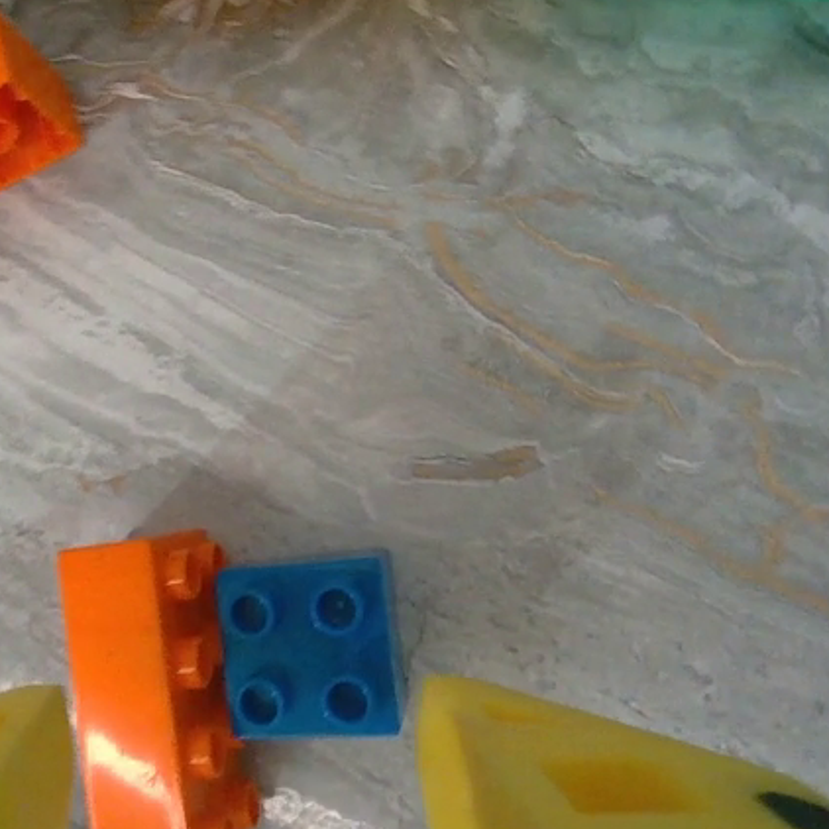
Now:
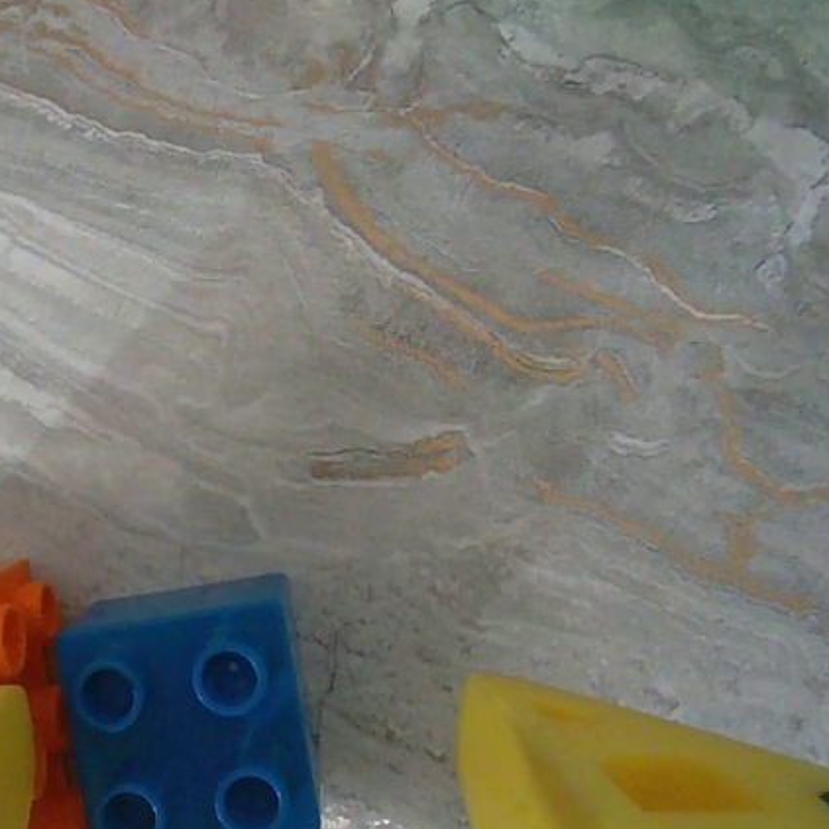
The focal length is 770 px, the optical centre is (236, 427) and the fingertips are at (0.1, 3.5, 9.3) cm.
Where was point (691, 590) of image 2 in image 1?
[725, 586]
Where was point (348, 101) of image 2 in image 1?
[456, 191]
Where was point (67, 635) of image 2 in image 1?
[223, 573]
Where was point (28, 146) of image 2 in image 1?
[215, 223]
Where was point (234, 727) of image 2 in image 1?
[338, 645]
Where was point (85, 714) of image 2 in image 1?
[232, 626]
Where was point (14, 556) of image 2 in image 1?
[189, 524]
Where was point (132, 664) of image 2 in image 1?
[268, 595]
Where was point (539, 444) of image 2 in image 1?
[597, 460]
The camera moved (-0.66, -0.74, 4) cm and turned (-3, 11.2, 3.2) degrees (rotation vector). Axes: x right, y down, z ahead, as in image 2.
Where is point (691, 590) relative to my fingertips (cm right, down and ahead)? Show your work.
Match in image 1: (725, 586)
Lens distortion: small
Without the rotation = (725, 586) rotated by (3, -11.2, -3.2) degrees = (538, 511)
Parallax in x = 538 − 691 = -153 px
Pixels from centre = 538 − 236 = 302 px
Depth = (focal length × move right − pixels from centre × move ahead) / parallax = (770 × (-0.66) − 302 × 4) / (-153) = (-508.2 − 1208) / (-153) = -1716.2 / (-153) = 11.2 cm
Right of the camera = (x − centre x) × depth / focal length = (691 − 236) × 11.2 / 770 = 6.6 cm
Down from the camera = (y − centre y) × depth / focal length = (590 − 427) × 11.2 / 770 = 2.4 cm
Offset = (right, down, depth) − fingertips = (6.6, 2.4, 11.2) − (0.1, 3.5, 9.3) = (6.5, -1.1, 1.9) cm
Between the fingers? no
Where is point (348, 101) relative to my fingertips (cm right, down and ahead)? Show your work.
Match in image 1: (456, 191)
Lens distortion: small
Without the rotation = (456, 191) rotated by (3, -11.2, -3.2) degrees = (288, 147)
Parallax in x = 288 − 348 = -60 px
Pixels from centre = 288 − 236 = 52 px
Depth = (focal length × move right − pixels from centre × move ahead) / parallax = (770 × (-0.66) − 52 × 4) / (-60) = (-508.2 − 208) / (-60) = -716.2 / (-60) = 11.9 cm
Right of the camera = (x − centre x) × depth / focal length = (348 − 236) × 11.9 / 770 = 1.7 cm
Down from the camera = (y − centre y) × depth / focal length = (101 − 427) × 11.9 / 770 = -5.0 cm
Offset = (right, down, depth) − fingertips = (1.7, -5.0, 11.9) − (0.1, 3.5, 9.3) = (1.6, -8.5, 2.6) cm
Between the fingers? no
